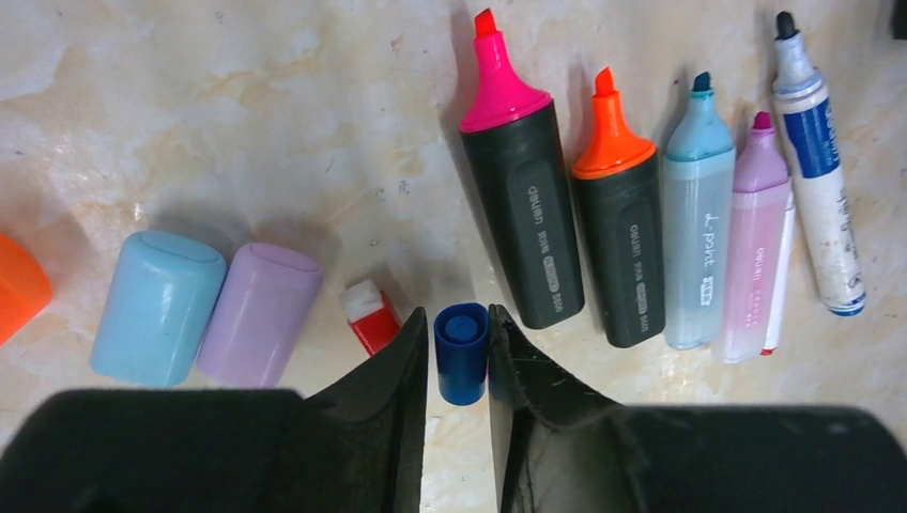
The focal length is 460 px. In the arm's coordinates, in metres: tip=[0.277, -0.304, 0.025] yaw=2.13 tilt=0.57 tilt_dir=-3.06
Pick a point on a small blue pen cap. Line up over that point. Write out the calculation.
Small blue pen cap: pixel (171, 269)
Going straight down, the gripper lands at: (461, 316)
Gap right in the picture ≈ -0.075 m
Gap up in the picture ≈ 0.028 m
Picture right, in the arm's axes = (cos(yaw), sin(yaw)) = (cos(2.13), sin(2.13)) = (-0.531, 0.848)
Picture up, in the arm's axes = (-sin(yaw), cos(yaw)) = (-0.848, -0.531)
Move = gap right × picture right + gap up × picture up = -0.075 × (-0.531, 0.848) + 0.028 × (-0.848, -0.531) = (0.016, -0.078) m
Target = tip + move = (0.277, -0.304) + (0.016, -0.078) = (0.293, -0.382) m
Length of the move = √(0.016² + (-0.078)²) = 0.080 m
Lined up to begin with (within 0.02 m)? 0.080 ≥ 0.02, so no
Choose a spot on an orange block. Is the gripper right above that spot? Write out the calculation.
Orange block: pixel (27, 293)
Going straight down, the gripper lands at: (461, 316)
Gap right in the picture ≈ -0.112 m
Gap up in the picture ≈ 0.021 m
Picture right, in the arm's axes = (cos(yaw), sin(yaw)) = (cos(2.13), sin(2.13)) = (-0.531, 0.848)
Picture up, in the arm's axes = (-sin(yaw), cos(yaw)) = (-0.848, -0.531)
Move = gap right × picture right + gap up × picture up = -0.112 × (-0.531, 0.848) + 0.021 × (-0.848, -0.531) = (0.042, -0.106) m
Target = tip + move = (0.277, -0.304) + (0.042, -0.106) = (0.319, -0.410) m
Length of the move = √(0.042² + (-0.106)²) = 0.114 m
Lined up (within 0.02 m)? 0.114 ≥ 0.02, so no
